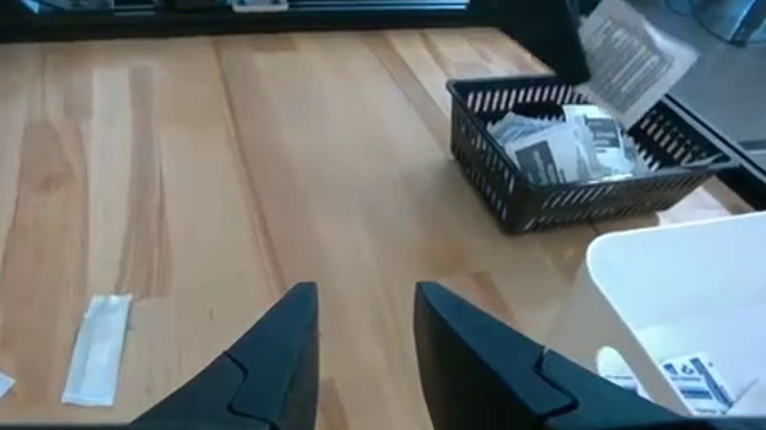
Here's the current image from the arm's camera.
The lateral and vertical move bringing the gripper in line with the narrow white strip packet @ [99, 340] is 0.119 meters to the left and 0.089 meters down.
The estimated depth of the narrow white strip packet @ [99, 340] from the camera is 0.260 meters.
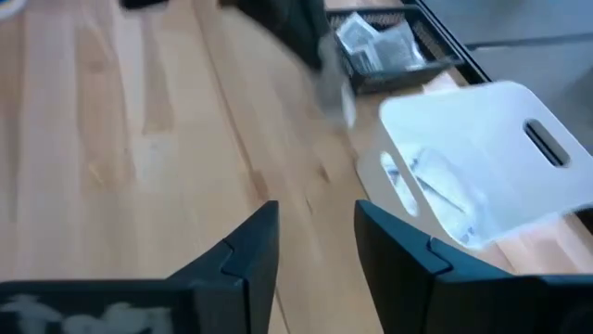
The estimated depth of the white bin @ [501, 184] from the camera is 0.341 meters.
